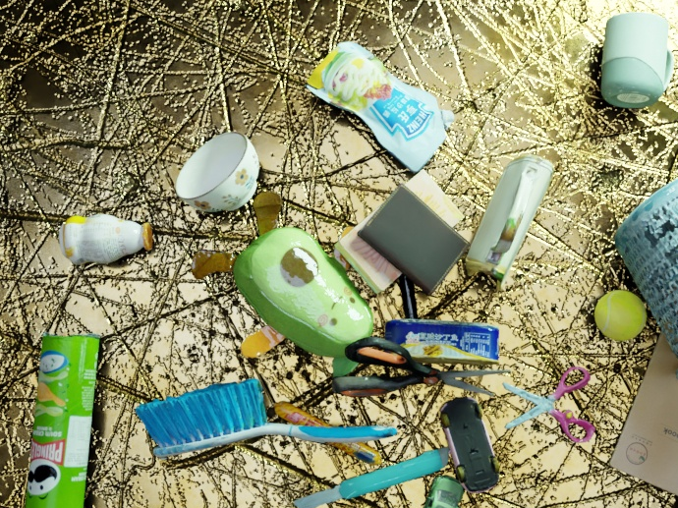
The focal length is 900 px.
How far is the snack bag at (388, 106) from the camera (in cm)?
119.1
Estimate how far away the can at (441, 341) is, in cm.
114.6
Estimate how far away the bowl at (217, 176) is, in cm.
115.5
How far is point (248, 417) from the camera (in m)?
1.091
